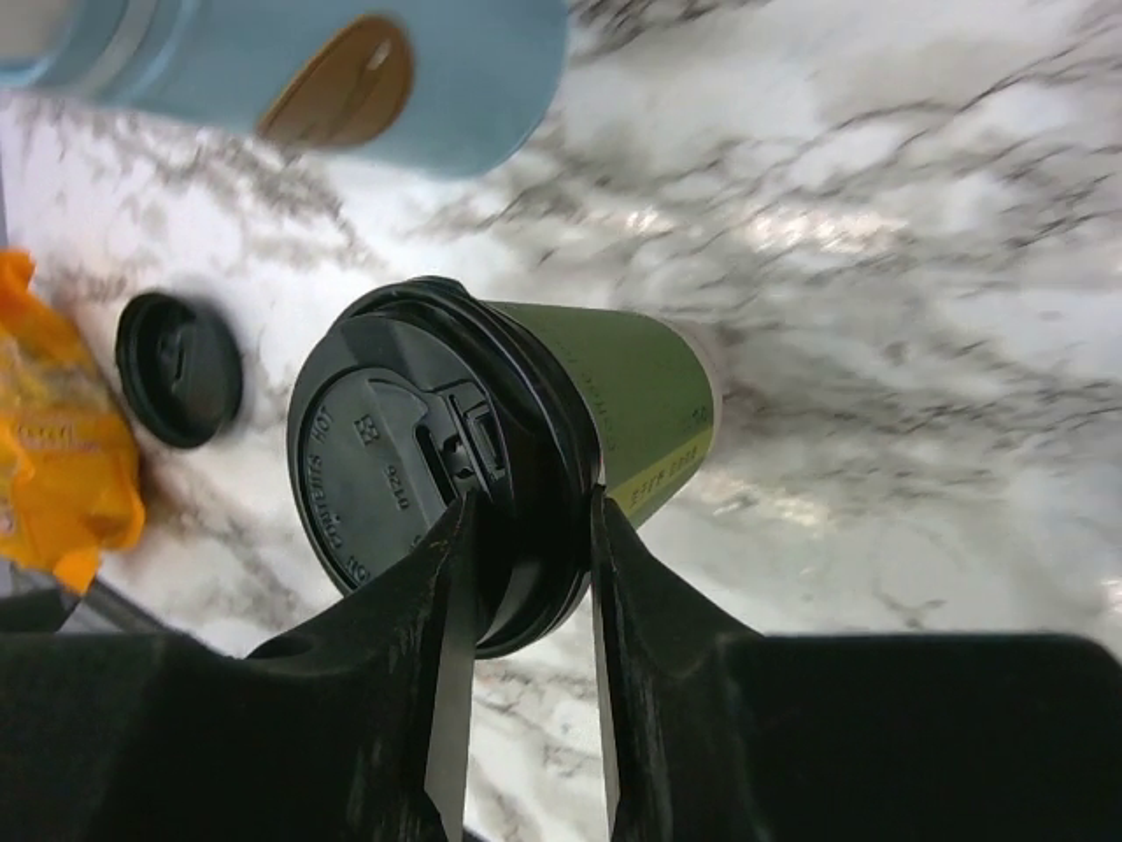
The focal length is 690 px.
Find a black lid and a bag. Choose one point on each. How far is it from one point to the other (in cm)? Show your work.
Black lid: pixel (177, 349), depth ~ 39.8 cm
Bag: pixel (72, 507), depth ~ 40.4 cm
Gap across the image ~ 11.4 cm
Depth gap = 40.4 - 39.8 = 0.6 cm
Straight-line distance = sqrt(gap across the image**2 + depth gap**2) = sqrt(11.4**2 + 0.6**2) = 11.4 cm
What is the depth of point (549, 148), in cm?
26.3
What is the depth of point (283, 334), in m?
0.362
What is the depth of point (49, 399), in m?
0.414
